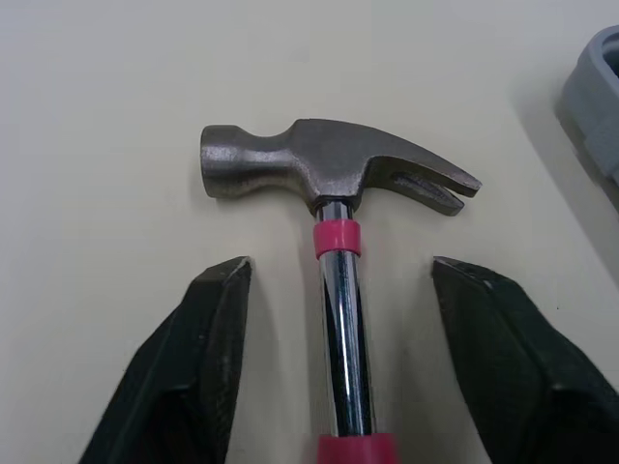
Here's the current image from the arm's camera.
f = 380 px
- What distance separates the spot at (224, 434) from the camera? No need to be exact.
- around 3 in
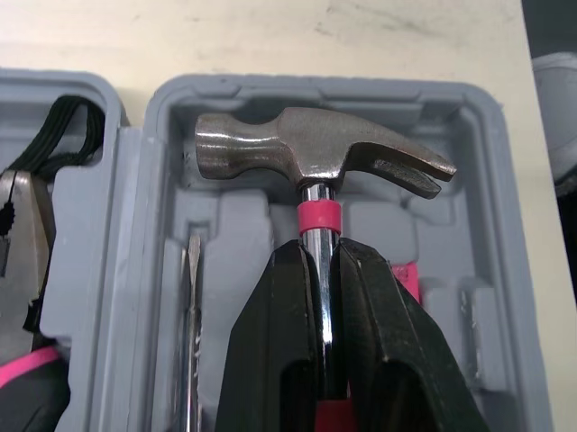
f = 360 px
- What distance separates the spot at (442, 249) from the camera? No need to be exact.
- around 5 in
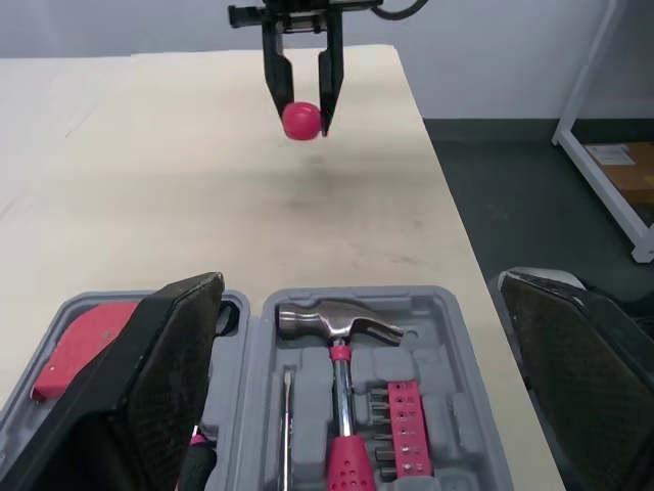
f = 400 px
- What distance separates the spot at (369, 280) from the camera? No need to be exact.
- around 11 in
